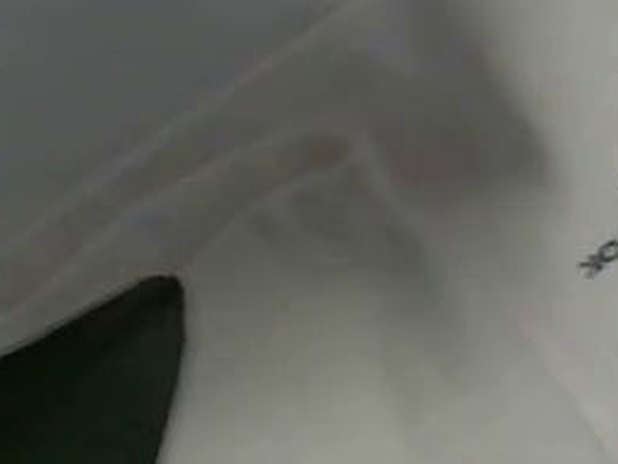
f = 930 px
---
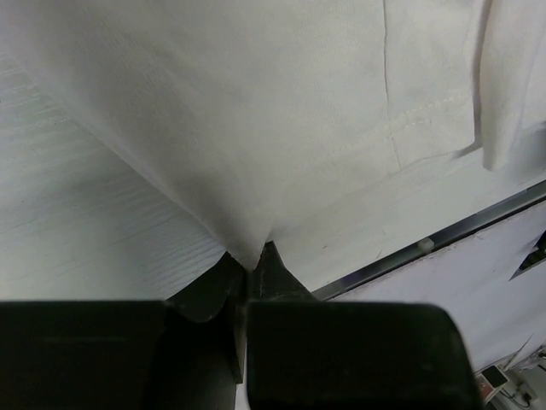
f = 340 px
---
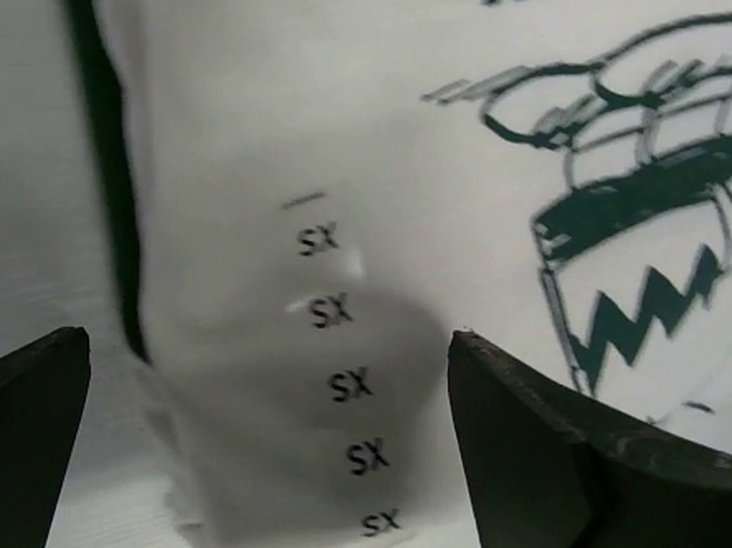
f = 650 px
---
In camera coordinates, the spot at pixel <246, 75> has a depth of 0.127 m.
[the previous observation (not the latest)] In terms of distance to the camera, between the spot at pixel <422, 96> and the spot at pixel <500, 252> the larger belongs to the spot at pixel <500, 252>.
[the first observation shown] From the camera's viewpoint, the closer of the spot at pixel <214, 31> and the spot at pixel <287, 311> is the spot at pixel <214, 31>.
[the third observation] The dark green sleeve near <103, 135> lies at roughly 0.133 m from the camera.
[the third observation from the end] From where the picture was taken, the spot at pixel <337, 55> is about 0.164 m away.
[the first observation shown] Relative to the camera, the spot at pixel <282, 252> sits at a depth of 0.188 m.
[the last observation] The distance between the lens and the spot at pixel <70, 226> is 0.139 m.
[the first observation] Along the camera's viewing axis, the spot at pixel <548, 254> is 0.191 m out.
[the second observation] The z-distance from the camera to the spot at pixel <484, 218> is 0.226 m.
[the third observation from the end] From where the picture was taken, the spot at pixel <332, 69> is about 0.166 m away.
